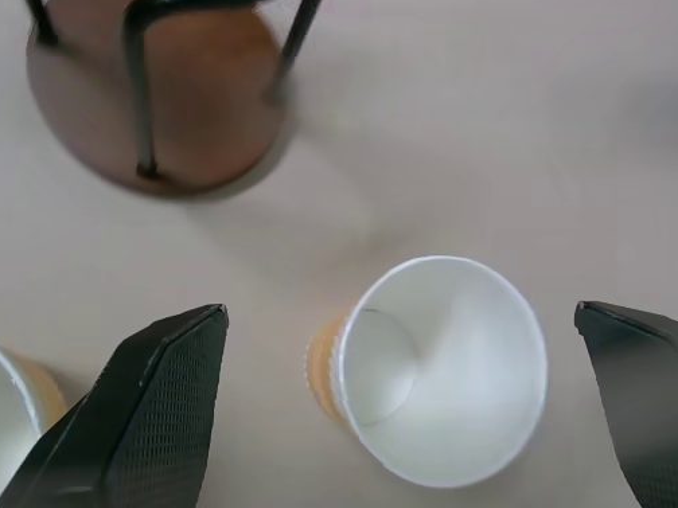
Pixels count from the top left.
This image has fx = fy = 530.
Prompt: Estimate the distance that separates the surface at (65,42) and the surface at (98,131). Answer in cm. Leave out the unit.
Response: 4

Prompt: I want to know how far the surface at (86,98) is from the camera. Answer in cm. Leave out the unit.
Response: 24

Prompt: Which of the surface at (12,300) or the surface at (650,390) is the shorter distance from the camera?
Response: surface at (650,390)

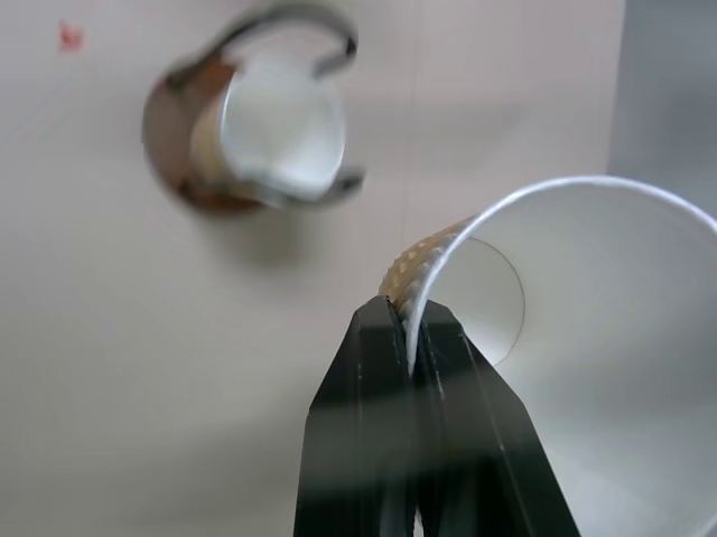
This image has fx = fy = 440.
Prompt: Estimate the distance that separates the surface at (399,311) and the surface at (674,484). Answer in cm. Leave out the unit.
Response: 7

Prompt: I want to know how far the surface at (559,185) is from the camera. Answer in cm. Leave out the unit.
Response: 7

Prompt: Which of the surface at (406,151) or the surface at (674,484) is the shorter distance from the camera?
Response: surface at (674,484)

